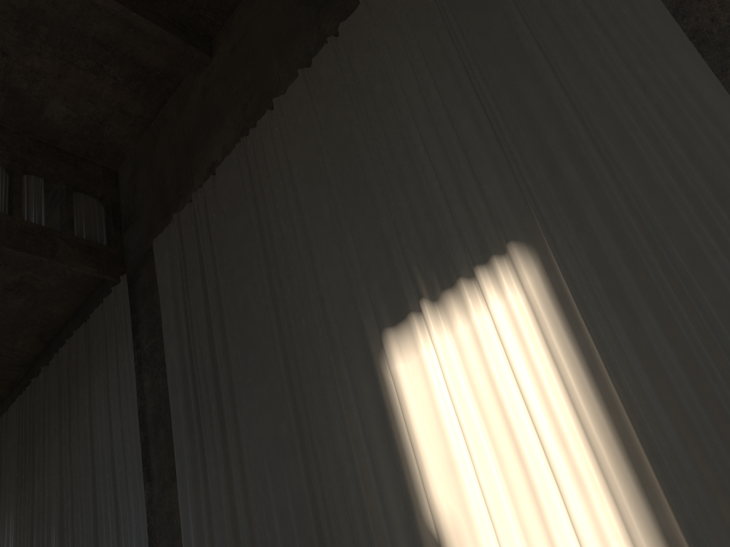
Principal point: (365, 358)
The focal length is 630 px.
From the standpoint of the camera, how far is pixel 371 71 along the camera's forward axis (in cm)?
742

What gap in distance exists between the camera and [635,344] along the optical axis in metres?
4.69

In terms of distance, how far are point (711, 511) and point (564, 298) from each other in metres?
1.93

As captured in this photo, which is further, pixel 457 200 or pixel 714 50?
pixel 457 200

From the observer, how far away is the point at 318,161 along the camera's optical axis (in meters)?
7.84

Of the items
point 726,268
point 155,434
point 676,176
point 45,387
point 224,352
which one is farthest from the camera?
point 45,387

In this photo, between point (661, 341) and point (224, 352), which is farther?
point (224, 352)

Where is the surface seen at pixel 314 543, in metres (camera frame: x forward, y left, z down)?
(6.58, 0.54, 1.95)

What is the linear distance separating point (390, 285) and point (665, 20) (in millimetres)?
3281

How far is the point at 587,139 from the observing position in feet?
17.3

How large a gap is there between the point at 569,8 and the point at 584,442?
386 centimetres

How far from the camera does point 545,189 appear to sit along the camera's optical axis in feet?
17.9

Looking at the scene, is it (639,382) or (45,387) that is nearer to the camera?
(639,382)

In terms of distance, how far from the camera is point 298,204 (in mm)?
7968

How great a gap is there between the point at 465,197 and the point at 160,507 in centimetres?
640

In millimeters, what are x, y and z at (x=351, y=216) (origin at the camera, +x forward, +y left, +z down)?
(7150, 159, -1614)

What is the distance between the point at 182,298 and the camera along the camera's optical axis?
952cm

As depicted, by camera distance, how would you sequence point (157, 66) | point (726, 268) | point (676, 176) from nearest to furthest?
point (726, 268)
point (676, 176)
point (157, 66)

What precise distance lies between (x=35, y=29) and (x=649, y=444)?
1086 cm

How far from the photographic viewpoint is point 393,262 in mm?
6562

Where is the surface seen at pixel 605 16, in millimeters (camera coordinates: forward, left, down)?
(5347, -2053, -2922)

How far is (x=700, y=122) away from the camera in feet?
15.2

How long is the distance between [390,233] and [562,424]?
2.88 m
